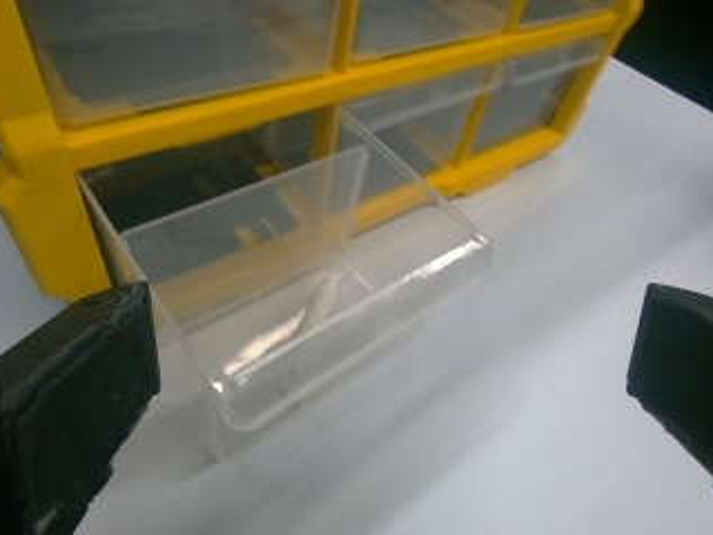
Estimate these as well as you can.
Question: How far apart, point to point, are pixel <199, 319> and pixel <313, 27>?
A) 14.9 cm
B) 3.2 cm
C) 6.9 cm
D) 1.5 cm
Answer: A

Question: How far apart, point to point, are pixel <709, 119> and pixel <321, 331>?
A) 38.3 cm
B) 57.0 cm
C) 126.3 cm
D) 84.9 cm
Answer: B

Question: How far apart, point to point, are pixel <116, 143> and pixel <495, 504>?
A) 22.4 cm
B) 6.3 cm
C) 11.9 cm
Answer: A

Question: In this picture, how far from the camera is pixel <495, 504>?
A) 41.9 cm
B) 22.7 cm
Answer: B

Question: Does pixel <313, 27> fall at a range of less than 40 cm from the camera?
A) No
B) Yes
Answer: B

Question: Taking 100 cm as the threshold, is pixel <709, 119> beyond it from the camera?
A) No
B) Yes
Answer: A

